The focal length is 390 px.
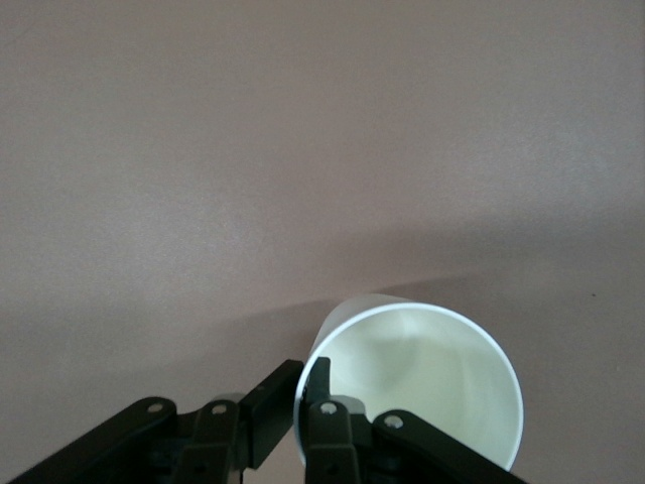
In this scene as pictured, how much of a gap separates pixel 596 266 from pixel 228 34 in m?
0.27

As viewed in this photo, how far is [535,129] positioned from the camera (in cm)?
24.4

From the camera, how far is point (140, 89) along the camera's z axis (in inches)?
9.55

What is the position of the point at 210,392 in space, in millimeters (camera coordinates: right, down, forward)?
(-73, 92, 244)

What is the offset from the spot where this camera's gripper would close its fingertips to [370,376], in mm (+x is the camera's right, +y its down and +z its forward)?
(34, 7, 44)

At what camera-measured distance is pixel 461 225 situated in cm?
24.4

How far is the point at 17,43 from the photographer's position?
0.24m

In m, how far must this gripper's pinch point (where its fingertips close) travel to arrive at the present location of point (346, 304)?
0.06

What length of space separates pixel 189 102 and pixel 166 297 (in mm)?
123

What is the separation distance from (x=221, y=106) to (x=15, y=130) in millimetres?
130

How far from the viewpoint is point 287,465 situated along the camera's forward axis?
9.64 inches

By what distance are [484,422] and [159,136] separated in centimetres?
23.3

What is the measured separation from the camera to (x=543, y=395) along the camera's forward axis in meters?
0.24

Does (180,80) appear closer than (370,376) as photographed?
No

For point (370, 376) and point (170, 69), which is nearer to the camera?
point (370, 376)

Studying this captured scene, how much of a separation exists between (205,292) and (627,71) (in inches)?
11.80

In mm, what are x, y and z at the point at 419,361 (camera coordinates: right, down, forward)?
(47, 58, 195)

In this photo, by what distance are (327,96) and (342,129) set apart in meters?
0.02

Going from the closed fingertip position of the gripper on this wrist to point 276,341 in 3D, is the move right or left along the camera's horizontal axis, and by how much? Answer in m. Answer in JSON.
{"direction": "left", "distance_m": 0.020}

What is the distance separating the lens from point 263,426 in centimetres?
11.7

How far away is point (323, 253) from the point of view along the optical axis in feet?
0.80

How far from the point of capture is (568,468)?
245 mm

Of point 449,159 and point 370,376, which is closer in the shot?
point 370,376

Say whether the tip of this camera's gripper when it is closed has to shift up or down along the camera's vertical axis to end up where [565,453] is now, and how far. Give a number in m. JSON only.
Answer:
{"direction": "down", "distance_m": 0.069}

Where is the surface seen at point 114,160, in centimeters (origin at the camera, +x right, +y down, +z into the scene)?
(-13.2, -5.4, 24.3)
